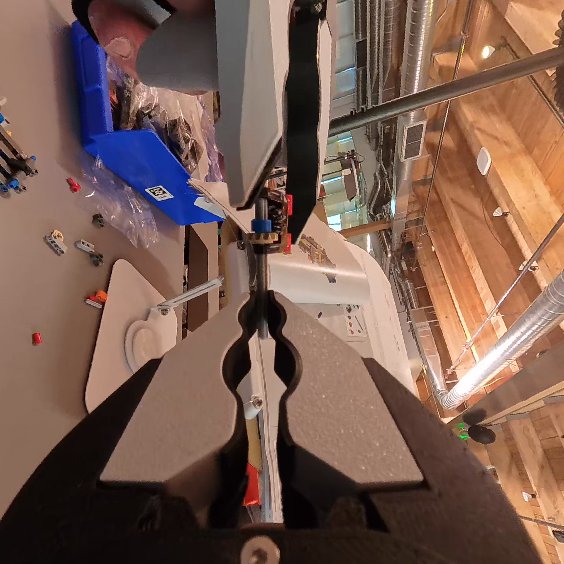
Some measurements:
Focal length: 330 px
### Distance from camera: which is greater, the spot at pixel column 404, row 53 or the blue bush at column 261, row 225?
spot at pixel column 404, row 53

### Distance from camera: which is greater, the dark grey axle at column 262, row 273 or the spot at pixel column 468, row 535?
dark grey axle at column 262, row 273

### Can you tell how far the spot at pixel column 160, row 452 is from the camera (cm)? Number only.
6.3

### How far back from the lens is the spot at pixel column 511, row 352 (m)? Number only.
3.596

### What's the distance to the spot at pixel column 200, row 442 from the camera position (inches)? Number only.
2.6

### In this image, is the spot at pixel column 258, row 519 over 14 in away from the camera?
Yes.

